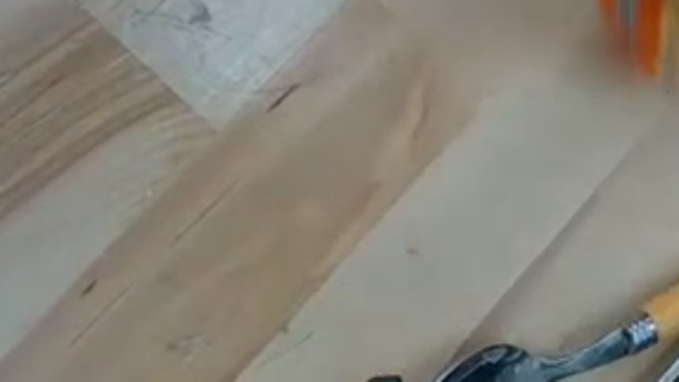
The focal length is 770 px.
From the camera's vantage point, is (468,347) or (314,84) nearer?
(314,84)

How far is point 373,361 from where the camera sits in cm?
20.3

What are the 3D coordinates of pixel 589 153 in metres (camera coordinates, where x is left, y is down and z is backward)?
(-0.071, -0.011, -0.212)

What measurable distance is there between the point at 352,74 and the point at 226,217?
0.146ft

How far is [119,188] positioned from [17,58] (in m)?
0.031

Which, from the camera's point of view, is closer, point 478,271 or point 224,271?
point 224,271

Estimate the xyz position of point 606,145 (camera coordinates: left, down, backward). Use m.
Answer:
(-0.076, -0.013, -0.213)

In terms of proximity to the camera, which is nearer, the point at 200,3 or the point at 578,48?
the point at 200,3

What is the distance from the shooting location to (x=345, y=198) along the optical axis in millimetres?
193

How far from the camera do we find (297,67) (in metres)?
0.185

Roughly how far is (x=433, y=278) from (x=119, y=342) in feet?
0.254

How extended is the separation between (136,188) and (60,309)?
0.101ft

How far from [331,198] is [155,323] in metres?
0.050

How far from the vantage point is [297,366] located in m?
0.196

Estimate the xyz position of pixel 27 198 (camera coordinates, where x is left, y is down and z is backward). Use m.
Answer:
(0.063, 0.002, -0.173)

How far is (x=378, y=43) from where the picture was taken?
18.9 cm

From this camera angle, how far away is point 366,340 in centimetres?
20.1

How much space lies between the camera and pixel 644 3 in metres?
0.191

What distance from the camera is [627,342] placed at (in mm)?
216

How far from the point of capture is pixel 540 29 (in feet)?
0.660

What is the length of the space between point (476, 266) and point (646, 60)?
74 mm
